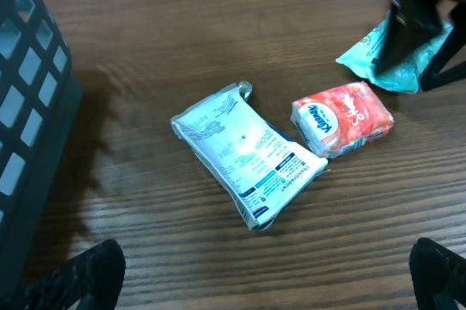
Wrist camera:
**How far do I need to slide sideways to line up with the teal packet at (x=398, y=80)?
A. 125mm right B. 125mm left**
A. 125mm right

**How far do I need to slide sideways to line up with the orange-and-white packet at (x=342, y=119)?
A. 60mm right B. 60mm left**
A. 60mm right

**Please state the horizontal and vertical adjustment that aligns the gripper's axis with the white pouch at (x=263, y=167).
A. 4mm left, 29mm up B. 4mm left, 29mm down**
B. 4mm left, 29mm down

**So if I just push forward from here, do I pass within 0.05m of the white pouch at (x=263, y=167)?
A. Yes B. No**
A. Yes

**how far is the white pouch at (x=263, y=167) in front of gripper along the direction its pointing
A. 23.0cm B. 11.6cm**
B. 11.6cm

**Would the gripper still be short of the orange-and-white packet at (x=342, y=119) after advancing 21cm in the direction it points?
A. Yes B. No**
B. No

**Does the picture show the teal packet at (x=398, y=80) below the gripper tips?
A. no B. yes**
A. no

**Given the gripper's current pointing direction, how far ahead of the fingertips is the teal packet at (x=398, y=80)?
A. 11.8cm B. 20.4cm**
B. 20.4cm

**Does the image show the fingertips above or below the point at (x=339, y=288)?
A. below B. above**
B. above

